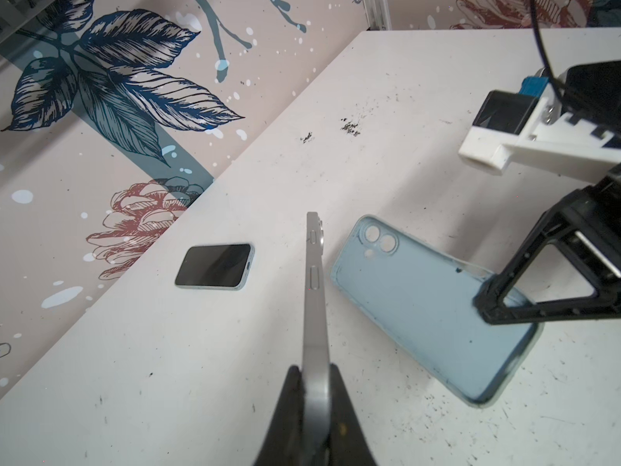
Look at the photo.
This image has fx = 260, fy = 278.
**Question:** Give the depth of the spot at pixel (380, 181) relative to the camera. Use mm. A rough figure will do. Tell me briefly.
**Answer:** The depth of the spot at pixel (380, 181) is 395 millimetres.

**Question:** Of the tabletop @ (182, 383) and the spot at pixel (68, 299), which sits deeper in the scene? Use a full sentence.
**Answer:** Of the pair the tabletop @ (182, 383) and the spot at pixel (68, 299), the one farther out is the spot at pixel (68, 299).

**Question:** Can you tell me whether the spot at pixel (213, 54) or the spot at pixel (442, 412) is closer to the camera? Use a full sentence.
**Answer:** Between the spot at pixel (213, 54) and the spot at pixel (442, 412), the one closer to the camera is the spot at pixel (442, 412).

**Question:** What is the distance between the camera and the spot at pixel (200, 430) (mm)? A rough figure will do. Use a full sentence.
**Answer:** The distance from the camera to the spot at pixel (200, 430) is 320 millimetres.

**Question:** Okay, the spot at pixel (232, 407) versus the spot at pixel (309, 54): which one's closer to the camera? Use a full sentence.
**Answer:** Depth-wise, of the spot at pixel (232, 407) and the spot at pixel (309, 54), the nearer is the spot at pixel (232, 407).

